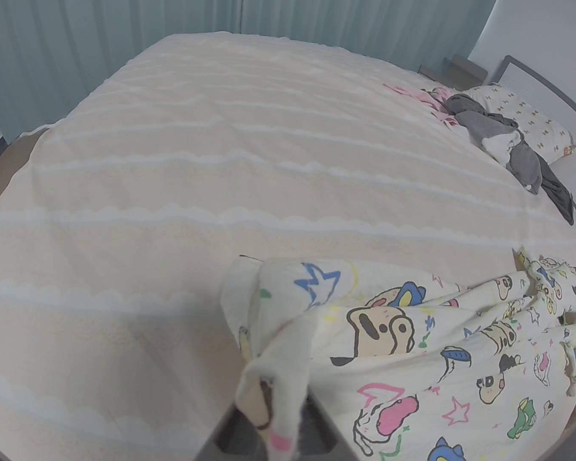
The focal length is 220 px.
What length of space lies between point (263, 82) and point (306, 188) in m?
0.30

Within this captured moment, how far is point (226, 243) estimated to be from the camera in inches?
6.22

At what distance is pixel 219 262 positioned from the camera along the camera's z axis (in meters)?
0.15

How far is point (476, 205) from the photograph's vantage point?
27.7 centimetres

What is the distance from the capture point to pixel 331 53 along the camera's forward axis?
29.74 inches

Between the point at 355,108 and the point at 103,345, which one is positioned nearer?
the point at 103,345

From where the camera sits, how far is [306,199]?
20.1 centimetres

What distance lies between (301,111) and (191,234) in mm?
265

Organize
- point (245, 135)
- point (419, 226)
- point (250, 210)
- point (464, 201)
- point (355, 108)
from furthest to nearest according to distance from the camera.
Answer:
point (355, 108) > point (464, 201) > point (245, 135) > point (419, 226) > point (250, 210)

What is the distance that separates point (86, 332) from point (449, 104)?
2.827ft

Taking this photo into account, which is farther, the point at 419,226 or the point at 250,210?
the point at 419,226

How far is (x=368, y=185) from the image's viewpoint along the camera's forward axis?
23.5cm

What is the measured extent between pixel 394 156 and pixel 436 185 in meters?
0.07

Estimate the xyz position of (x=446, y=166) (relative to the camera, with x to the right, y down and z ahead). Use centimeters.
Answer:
(26.7, -11.2, 32.5)

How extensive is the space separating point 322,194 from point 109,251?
7.42 inches

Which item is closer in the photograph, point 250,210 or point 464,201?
point 250,210

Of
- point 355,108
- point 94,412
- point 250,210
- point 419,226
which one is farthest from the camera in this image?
point 355,108

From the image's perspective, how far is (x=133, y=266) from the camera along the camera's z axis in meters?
0.13

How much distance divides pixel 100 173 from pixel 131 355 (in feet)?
0.61

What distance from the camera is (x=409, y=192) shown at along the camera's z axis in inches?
9.71

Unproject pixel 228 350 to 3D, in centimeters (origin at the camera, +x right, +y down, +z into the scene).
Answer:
(-3.4, 6.9, 11.4)

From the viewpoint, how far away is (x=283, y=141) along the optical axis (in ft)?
0.84

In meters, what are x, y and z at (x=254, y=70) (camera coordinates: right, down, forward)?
(-0.067, -0.352, 0.426)
